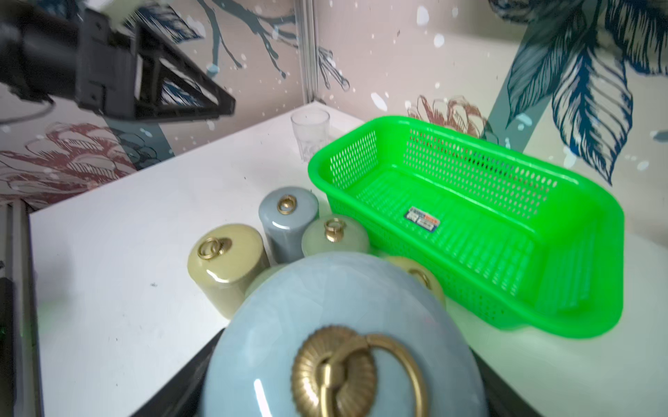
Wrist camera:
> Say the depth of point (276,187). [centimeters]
47.4
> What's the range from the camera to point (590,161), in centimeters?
42.1
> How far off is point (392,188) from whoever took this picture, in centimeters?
46.4
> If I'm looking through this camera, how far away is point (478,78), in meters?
0.481
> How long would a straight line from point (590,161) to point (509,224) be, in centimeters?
19.9
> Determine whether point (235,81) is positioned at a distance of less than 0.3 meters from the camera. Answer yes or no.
No
